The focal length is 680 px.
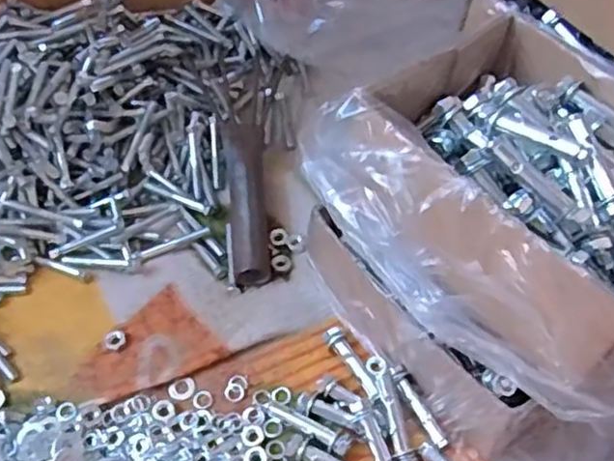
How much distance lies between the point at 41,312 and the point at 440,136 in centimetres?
28.9

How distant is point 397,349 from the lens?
0.418 metres

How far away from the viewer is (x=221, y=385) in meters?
0.431

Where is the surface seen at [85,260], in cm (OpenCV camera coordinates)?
(-15.8, 2.1, 47.7)

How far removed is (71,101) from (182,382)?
0.222 m

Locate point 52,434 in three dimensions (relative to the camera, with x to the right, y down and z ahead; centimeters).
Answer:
(-15.1, 12.1, 39.6)

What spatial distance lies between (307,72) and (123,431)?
340 millimetres

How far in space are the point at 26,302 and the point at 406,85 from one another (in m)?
0.293

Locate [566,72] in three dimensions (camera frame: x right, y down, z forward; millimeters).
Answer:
(145, -88, 390)

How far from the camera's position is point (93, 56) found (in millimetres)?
519

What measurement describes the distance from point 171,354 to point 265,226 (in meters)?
0.113

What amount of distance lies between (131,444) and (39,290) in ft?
0.449

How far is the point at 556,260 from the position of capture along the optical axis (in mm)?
295

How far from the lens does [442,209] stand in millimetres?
329

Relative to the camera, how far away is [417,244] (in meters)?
0.318

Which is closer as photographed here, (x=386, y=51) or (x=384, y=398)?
(x=384, y=398)

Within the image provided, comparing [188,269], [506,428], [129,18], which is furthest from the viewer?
[129,18]

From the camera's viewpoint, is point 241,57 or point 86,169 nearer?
point 86,169

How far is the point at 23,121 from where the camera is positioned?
47.7 cm

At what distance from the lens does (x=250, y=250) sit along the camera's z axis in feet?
1.516

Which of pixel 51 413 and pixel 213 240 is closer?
pixel 51 413

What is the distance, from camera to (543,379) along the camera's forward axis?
0.322m

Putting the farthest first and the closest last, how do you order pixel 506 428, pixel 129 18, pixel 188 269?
pixel 129 18
pixel 188 269
pixel 506 428
